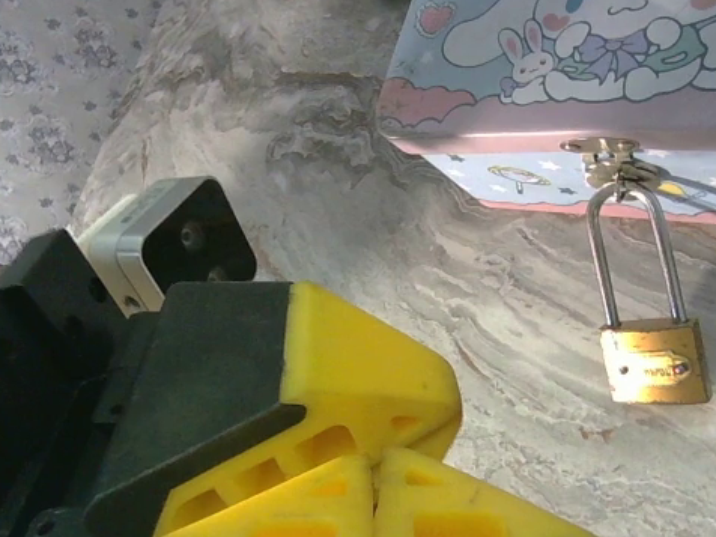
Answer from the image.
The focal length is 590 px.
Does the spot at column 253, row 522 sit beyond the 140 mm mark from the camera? No
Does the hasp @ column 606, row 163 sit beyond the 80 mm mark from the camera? Yes
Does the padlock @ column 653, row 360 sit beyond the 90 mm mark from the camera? Yes
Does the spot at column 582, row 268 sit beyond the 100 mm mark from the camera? Yes
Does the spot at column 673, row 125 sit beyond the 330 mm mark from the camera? No
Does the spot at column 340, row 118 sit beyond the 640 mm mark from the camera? No
